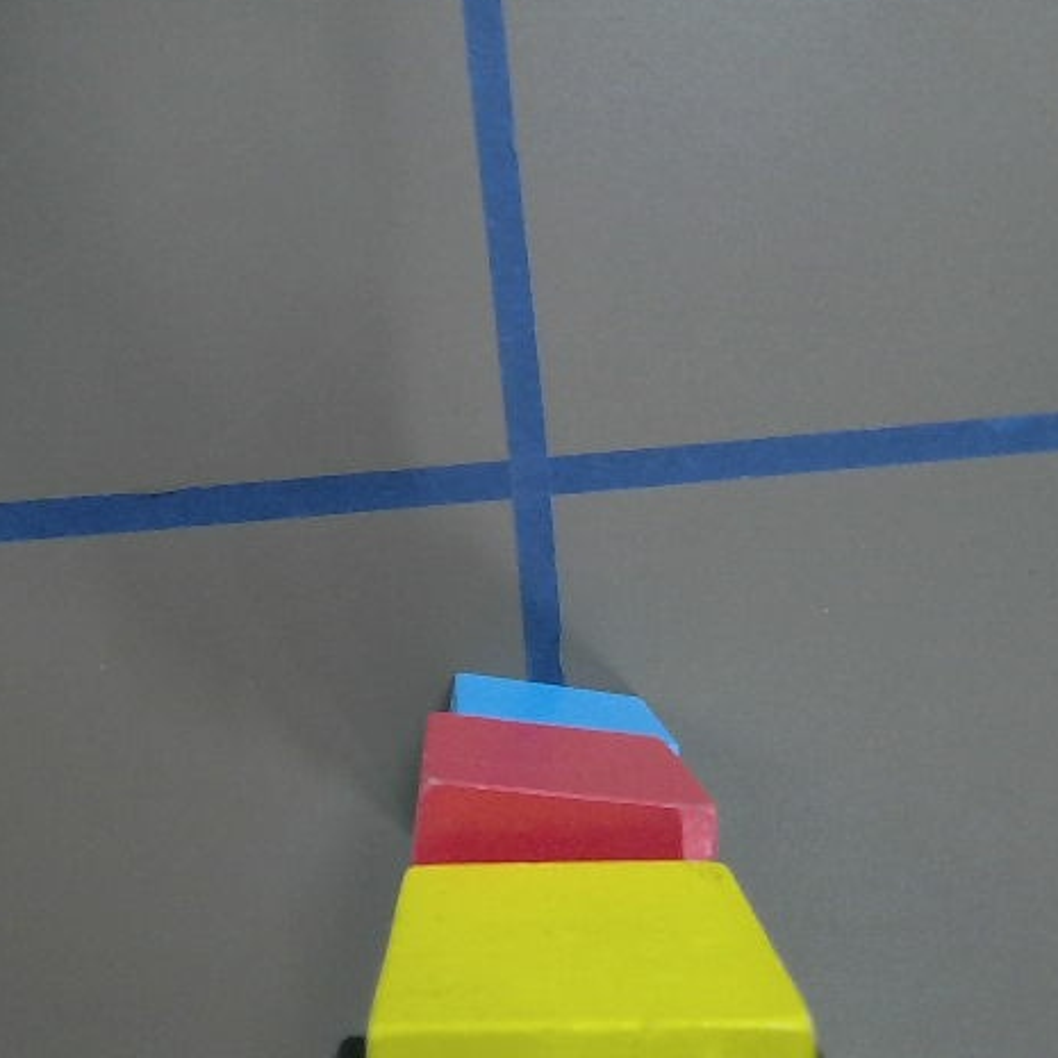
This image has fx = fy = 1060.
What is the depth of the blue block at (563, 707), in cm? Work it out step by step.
Real span ≈ 5.2 cm
Edges: (454, 688), (664, 726)
Span in pixels = √((664 − 454)² + (726 − 688)²) = 213 px
Depth = focal length × real span / span in pixels = 1060 × 5.2 / 213 = 25.9 cm
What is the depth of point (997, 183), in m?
0.274
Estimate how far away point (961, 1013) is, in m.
0.285
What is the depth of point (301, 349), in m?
0.267
